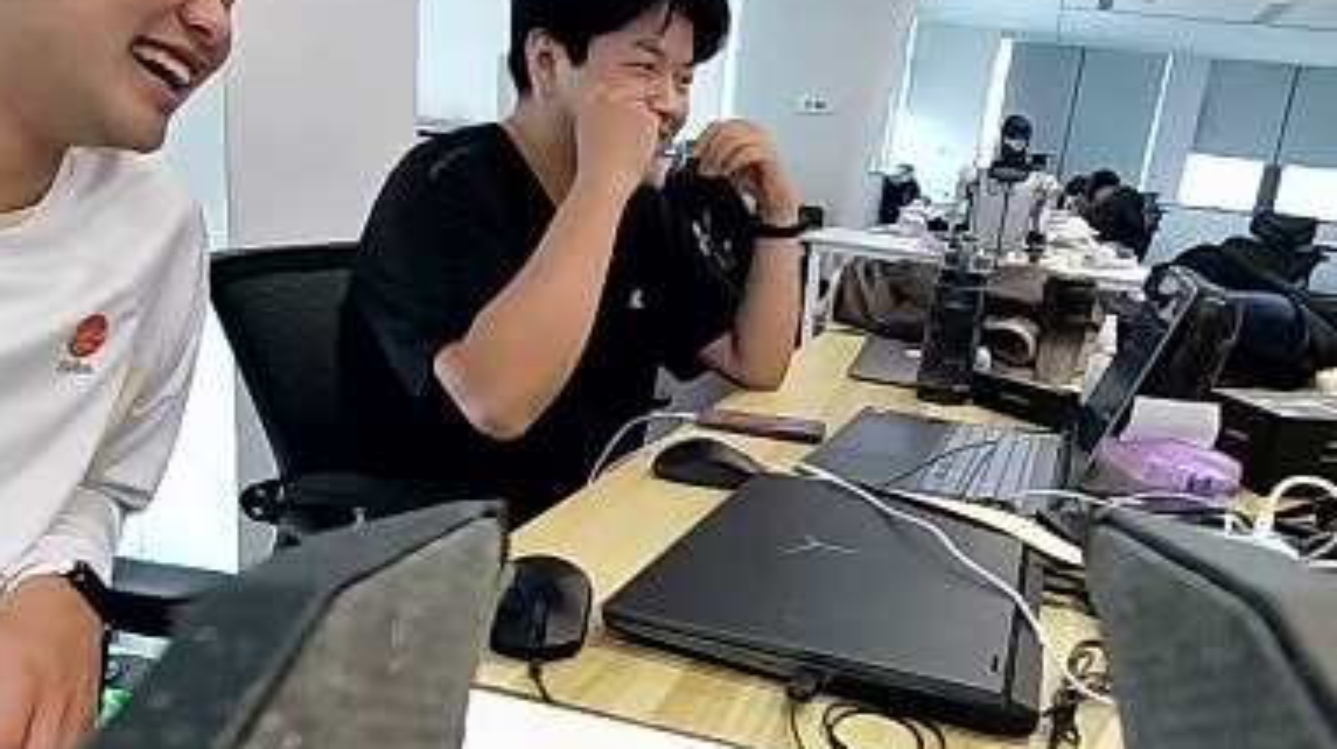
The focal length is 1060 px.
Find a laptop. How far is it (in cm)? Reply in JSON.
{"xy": [901, 610], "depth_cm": 70.6}
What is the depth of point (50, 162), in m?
0.70
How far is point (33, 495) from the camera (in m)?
0.73
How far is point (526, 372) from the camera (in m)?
0.90
